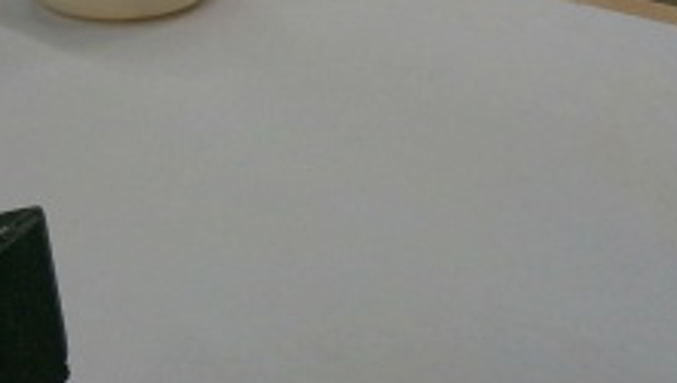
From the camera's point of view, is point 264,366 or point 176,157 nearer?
point 264,366

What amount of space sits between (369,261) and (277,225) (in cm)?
3.3

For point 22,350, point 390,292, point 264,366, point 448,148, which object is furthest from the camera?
point 448,148

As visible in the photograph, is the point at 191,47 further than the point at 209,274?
Yes

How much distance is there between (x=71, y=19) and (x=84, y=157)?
13.4 centimetres

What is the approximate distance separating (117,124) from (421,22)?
0.175m

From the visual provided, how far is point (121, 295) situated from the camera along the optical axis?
18.4 centimetres

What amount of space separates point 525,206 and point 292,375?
106 millimetres

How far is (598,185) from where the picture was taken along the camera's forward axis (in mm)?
238

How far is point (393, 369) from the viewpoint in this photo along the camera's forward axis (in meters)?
0.166

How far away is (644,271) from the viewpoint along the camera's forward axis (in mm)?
201

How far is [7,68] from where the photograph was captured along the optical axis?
29.5cm

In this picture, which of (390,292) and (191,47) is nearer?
(390,292)

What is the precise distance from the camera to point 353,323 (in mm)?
178

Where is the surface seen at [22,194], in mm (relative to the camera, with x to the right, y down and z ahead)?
(-104, 1, 221)

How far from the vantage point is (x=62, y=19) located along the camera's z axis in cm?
34.2

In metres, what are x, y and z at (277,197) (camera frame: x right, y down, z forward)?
(-0.021, 0.002, 0.225)

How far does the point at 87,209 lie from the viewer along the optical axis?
0.706 feet

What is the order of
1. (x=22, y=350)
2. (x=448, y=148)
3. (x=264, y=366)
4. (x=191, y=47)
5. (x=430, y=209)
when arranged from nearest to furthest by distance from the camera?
(x=22, y=350) < (x=264, y=366) < (x=430, y=209) < (x=448, y=148) < (x=191, y=47)

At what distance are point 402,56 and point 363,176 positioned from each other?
107mm

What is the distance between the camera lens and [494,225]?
217 mm

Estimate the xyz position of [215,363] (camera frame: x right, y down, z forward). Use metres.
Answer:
(-0.031, 0.043, 0.165)
